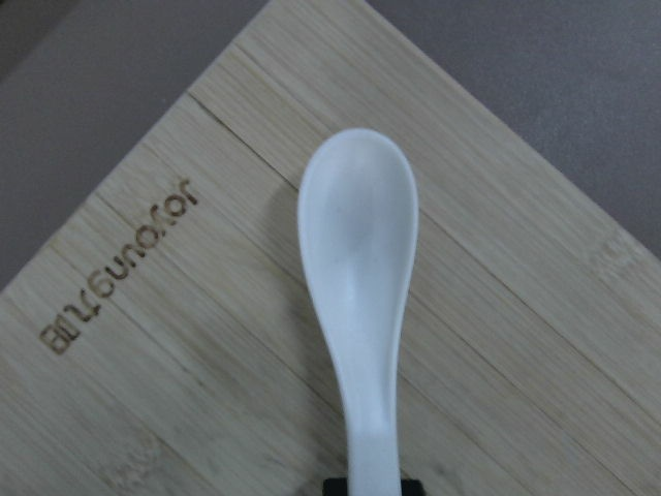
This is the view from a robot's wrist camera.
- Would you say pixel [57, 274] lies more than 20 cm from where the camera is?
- No.
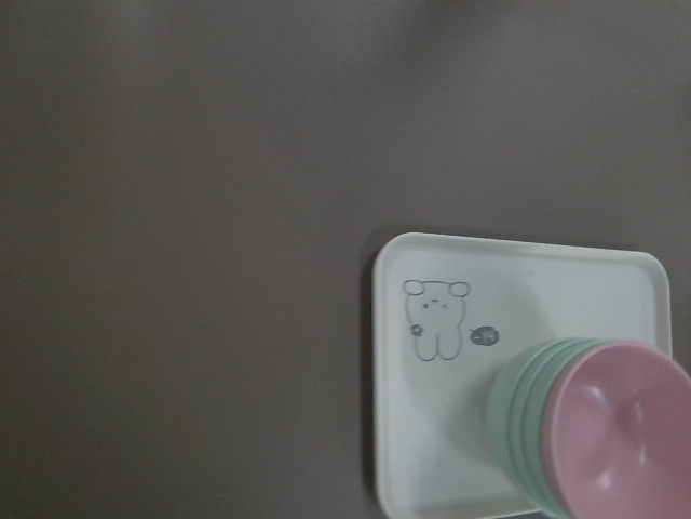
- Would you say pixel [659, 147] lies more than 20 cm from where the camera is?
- Yes.
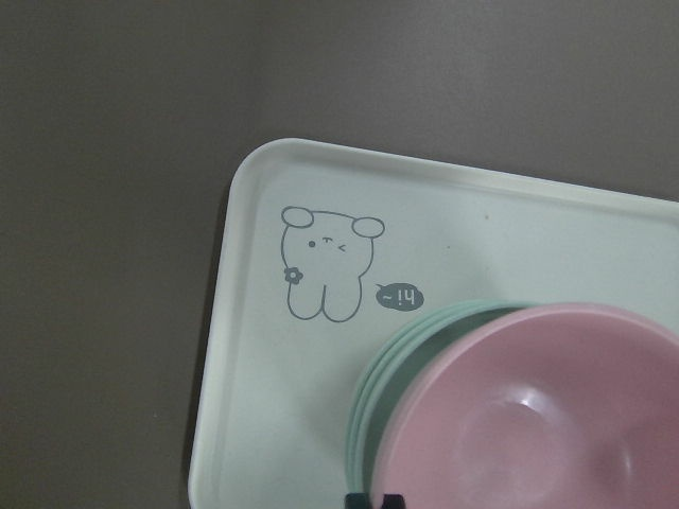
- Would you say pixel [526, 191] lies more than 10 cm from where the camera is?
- Yes.
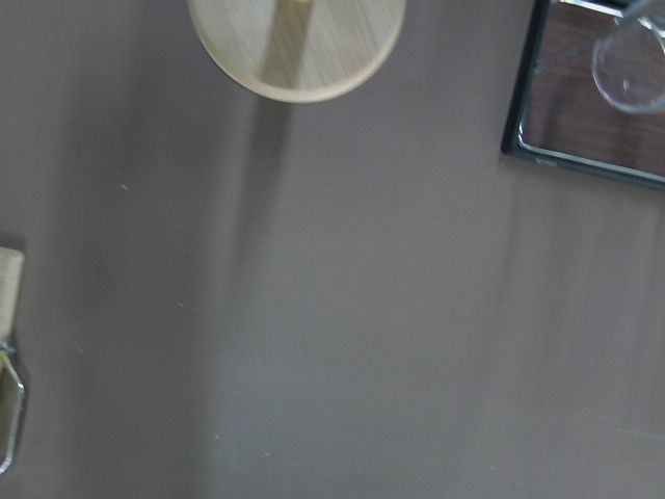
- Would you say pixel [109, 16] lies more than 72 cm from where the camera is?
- No.
